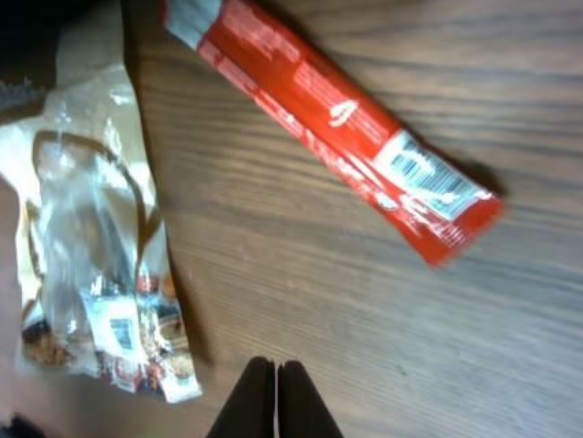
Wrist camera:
> Do you know how wide the white barcode label near [411, 166] is?
[A] 0.014m
[B] 0.054m
[C] 0.103m
[D] 0.028m
[A]
> How much length does the white barcode label near [411, 166] have?
[A] 0.034m
[B] 0.019m
[A]
> Which object lies further away from the lens, the packet near [48, 108] or the white barcode label near [411, 166]?
[A] the white barcode label
[B] the packet
[B]
